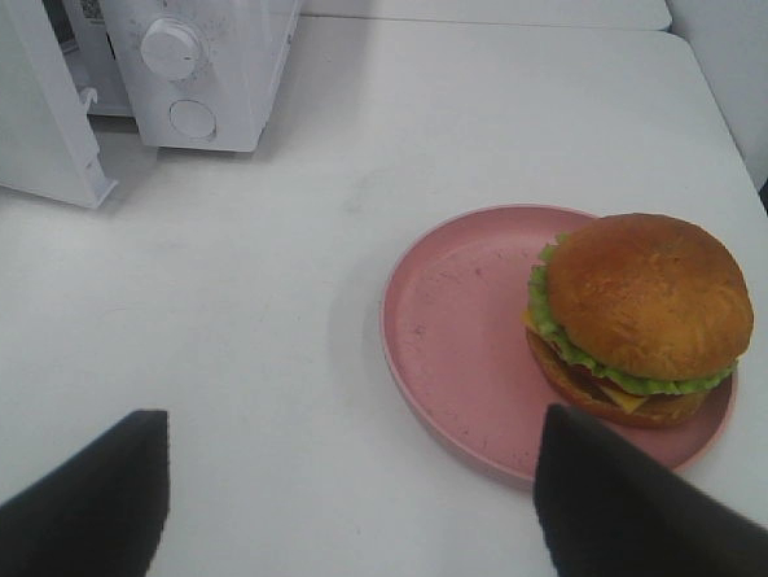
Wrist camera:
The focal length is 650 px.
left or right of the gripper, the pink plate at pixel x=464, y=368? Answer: Right
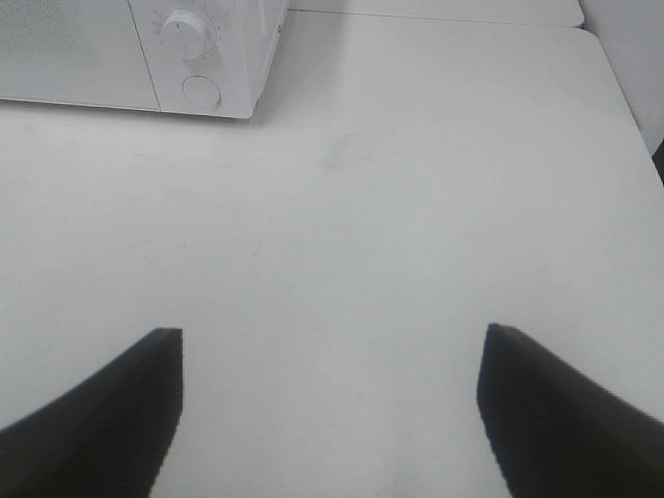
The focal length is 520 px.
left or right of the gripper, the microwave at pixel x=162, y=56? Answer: Left
